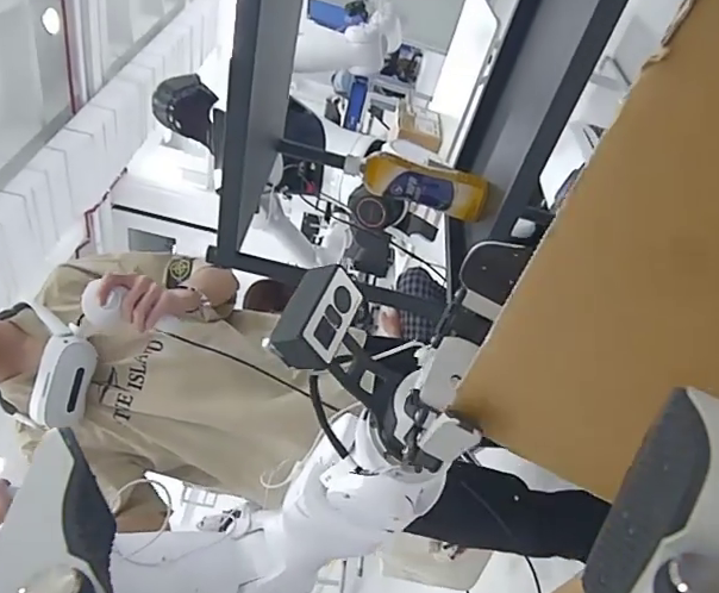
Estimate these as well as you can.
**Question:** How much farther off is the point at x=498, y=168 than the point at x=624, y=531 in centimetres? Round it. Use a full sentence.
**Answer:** The depth gap between the point at x=624, y=531 and the farther point at x=498, y=168 is 63 cm.

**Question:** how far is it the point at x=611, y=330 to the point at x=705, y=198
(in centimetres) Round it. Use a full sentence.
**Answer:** The real-world distance between the point at x=611, y=330 and the point at x=705, y=198 is approximately 6 cm.

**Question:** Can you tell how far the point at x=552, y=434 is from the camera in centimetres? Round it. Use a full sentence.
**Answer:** The estimated depth of the point at x=552, y=434 from the camera is 26 cm.

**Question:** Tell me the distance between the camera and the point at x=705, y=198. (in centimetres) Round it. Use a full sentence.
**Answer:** Looking through the camera, the point at x=705, y=198 is about 19 cm away.

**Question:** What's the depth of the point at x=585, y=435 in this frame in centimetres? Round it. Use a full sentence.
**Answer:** Looking through the camera, the point at x=585, y=435 is about 26 cm away.

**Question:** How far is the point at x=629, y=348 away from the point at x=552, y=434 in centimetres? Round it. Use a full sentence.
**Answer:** The point at x=629, y=348 and the point at x=552, y=434 are 6 cm apart.

